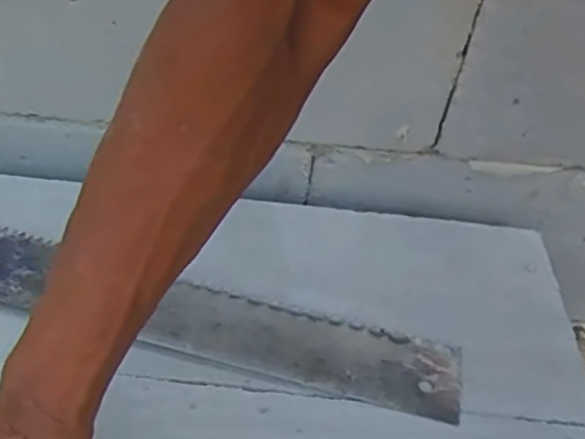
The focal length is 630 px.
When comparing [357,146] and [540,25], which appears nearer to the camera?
[540,25]

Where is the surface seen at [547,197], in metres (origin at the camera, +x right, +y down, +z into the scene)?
(0.241, -0.021, 0.624)

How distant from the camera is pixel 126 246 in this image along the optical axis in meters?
0.28

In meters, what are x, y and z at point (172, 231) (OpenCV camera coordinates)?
(-0.055, 0.006, 0.286)

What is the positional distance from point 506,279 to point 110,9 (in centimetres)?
39.6

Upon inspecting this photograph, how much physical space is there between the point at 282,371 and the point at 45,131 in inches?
12.83

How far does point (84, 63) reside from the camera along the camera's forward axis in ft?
1.77

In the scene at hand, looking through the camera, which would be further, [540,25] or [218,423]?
[540,25]

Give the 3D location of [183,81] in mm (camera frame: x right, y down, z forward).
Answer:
(-45, -57, 260)

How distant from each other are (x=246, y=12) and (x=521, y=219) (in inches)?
18.48

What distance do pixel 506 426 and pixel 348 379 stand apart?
0.11 metres

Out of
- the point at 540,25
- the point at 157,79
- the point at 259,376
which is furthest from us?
the point at 540,25

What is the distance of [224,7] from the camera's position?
0.831 feet

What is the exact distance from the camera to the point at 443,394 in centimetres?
45.2

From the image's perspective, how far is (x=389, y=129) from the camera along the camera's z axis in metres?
0.57

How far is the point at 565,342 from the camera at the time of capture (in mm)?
498

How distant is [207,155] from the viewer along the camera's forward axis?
0.27 meters

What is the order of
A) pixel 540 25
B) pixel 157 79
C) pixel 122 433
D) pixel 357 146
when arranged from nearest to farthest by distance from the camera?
pixel 157 79 < pixel 122 433 < pixel 540 25 < pixel 357 146

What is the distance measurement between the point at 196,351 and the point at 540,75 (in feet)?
1.17

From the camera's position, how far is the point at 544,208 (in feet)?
2.08

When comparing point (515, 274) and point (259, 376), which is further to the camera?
point (515, 274)

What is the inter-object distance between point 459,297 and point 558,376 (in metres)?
0.09

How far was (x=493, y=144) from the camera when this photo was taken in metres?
0.58
